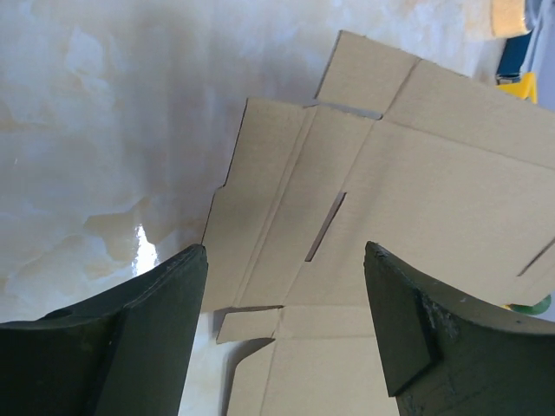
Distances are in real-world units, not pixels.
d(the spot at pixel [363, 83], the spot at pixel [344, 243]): 9 centimeters
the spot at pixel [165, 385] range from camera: 10 centimeters
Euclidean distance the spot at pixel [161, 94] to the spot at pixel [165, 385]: 13 centimeters
